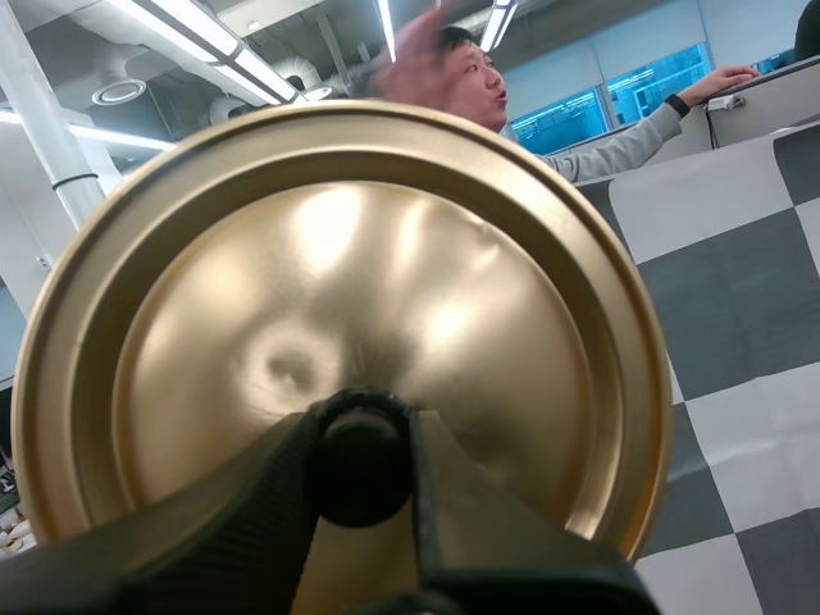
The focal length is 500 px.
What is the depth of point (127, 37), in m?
2.676
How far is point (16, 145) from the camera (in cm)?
378.1
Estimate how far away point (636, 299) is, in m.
0.149
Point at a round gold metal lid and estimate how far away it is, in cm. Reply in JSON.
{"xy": [309, 253], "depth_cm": 15.0}
